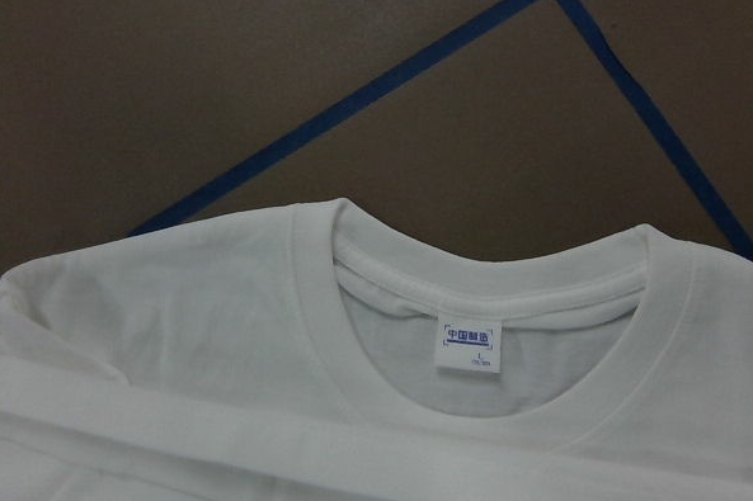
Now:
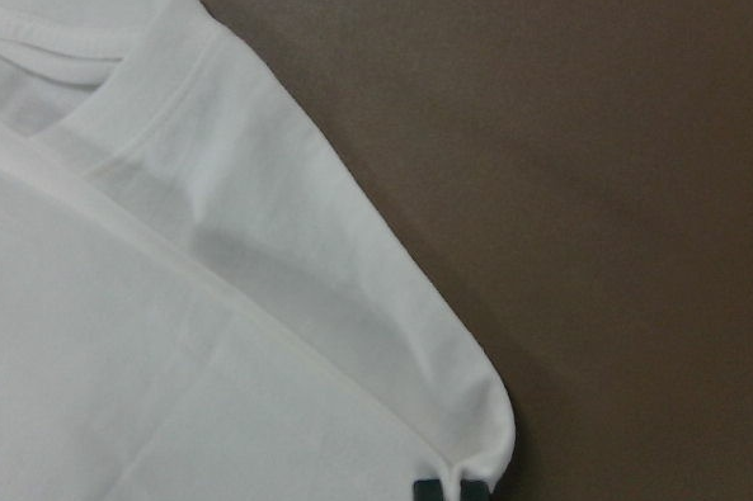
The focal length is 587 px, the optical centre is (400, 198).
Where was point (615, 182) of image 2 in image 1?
out of view
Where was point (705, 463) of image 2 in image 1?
out of view
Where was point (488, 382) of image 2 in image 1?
out of view
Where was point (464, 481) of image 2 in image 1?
out of view
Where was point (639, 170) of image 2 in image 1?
out of view
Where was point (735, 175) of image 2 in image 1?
out of view
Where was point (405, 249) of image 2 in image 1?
out of view
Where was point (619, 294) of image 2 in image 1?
out of view
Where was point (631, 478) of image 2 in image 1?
out of view
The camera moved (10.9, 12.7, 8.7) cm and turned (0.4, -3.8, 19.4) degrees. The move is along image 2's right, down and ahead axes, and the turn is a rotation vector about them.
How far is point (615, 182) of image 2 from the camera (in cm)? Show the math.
Same point in image 1: out of view, so can't triangulate
Depth by eye ≈ 16.6 cm
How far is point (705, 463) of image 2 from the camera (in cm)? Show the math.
Same point in image 1: out of view, so can't triangulate
Depth by eye ≈ 15.4 cm
